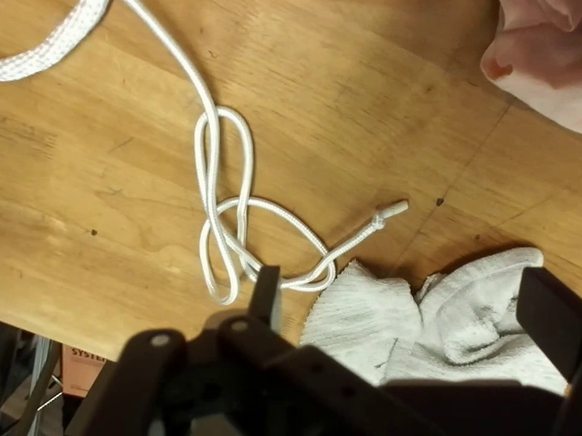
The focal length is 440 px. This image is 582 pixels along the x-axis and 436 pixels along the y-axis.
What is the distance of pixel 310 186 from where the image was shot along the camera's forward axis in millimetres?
317

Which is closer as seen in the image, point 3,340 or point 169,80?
point 169,80

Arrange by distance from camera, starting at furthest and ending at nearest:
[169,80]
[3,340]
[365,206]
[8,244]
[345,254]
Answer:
[3,340], [8,244], [345,254], [365,206], [169,80]

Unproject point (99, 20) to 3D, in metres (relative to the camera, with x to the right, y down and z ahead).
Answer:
(-0.115, -0.119, 0.277)

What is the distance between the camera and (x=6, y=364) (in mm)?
1667

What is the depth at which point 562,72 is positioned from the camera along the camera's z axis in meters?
0.227

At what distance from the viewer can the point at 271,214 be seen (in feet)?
1.094

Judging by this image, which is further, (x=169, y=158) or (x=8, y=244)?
(x=8, y=244)

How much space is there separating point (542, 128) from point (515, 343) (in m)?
0.159

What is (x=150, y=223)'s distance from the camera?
35.4 cm

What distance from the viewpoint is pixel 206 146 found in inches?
12.25

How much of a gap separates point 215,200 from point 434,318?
185mm

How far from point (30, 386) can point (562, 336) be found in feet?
6.568

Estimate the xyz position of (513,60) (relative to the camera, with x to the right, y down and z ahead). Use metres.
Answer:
(0.116, -0.082, 0.225)

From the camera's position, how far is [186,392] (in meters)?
0.111

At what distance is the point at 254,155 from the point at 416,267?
0.150 m

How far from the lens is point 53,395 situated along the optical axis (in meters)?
1.591

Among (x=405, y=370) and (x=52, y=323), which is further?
(x=52, y=323)

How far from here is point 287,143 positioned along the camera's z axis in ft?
0.990

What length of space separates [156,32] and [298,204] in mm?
143

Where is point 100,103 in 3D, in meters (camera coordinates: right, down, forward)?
(-0.126, -0.076, 0.305)

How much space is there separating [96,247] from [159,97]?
148 millimetres

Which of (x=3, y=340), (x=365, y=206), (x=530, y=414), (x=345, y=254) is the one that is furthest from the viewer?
(x=3, y=340)
